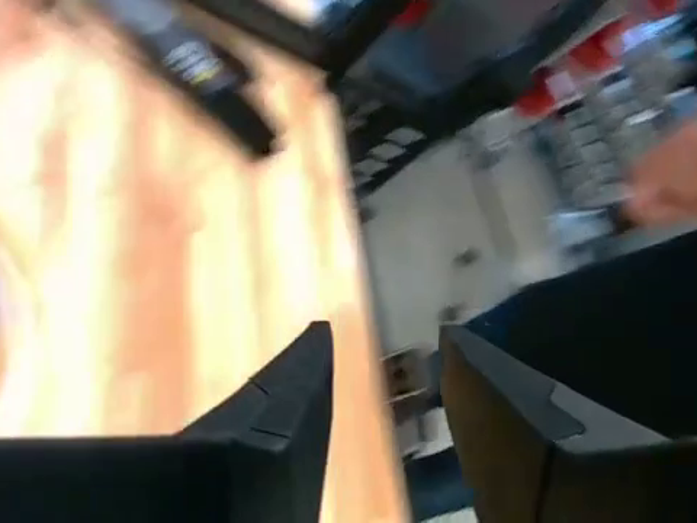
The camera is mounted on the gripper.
further back: pixel (237, 106) or pixel (174, 224)	Pixel (237, 106).
further back: pixel (61, 116) or pixel (212, 429)	Pixel (61, 116).
further back: pixel (217, 86) or pixel (556, 175)	Pixel (556, 175).
